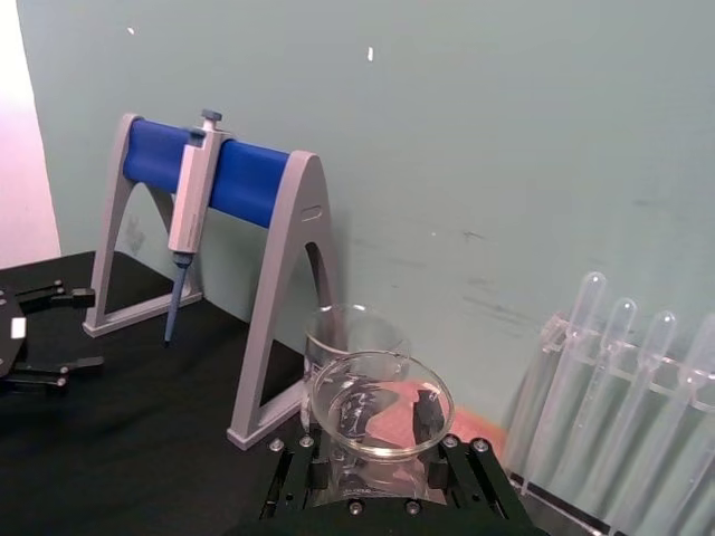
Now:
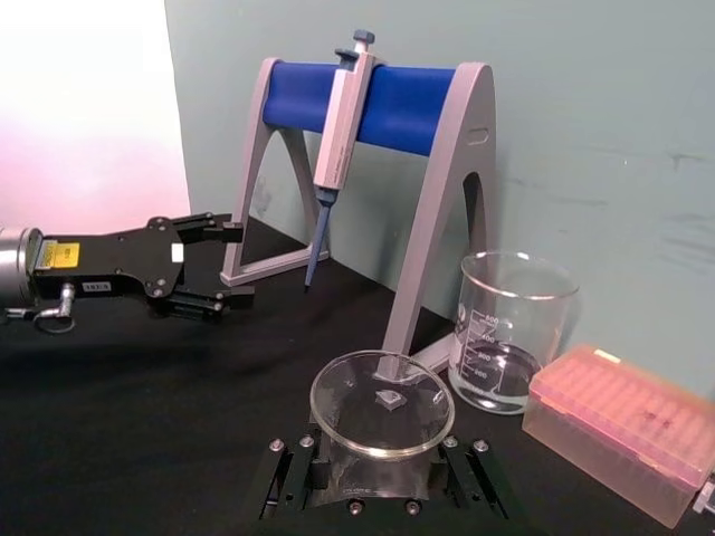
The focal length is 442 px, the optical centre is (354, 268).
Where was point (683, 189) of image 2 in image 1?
[473, 258]
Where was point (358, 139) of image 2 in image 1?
[210, 205]
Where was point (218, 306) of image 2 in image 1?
[62, 381]
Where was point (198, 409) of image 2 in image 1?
[46, 478]
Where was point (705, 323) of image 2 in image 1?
[495, 363]
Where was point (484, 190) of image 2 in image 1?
[323, 255]
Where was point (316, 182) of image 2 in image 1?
[170, 246]
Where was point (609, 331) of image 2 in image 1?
[432, 369]
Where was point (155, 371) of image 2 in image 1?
[0, 441]
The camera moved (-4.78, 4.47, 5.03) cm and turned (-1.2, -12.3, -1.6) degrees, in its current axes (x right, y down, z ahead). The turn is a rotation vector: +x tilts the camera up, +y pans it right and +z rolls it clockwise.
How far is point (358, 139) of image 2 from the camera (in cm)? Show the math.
Same point in image 1: (210, 205)
Lens distortion: small
Corrected for the turn = (210, 205) rotated by (1.2, 12.3, 1.6) degrees = (311, 196)
Shift in y = 196 - 139 = 57 px
Pixels from centre = 196 - 268 = -72 px
Depth = (focal length · move down - pixels from centre · move ahead) / shift = (442 · 4.47 - (-72) · 5.03) / 57 = (1975.74 - (-362.16)) / 57 = 2337.9 / 57 = 41.0 cm
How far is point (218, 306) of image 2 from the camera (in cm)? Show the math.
Same point in image 1: (62, 381)
Lens distortion: small
Corrected for the turn = (62, 381) rotated by (1.2, 12.3, 1.6) degrees = (181, 354)
Shift in y = 354 - 306 = 48 px
Pixels from centre = 354 - 268 = 86 px
Depth = (focal length · move down - pixels from centre · move ahead) / shift = (442 · 4.47 - 86 · 5.03) / 48 = (1975.74 - 432.58) / 48 = 1543.16 / 48 = 32.1 cm
